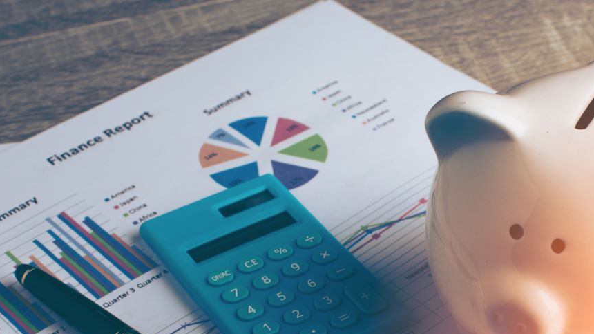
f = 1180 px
Q1. quick check: the calculator at (273, 279) or the piggy bank at (565, 213) closer to cam?
A1. The piggy bank.

Q2. the depth at the calculator keypad at (298, 294)?
A2. 45.2 cm.

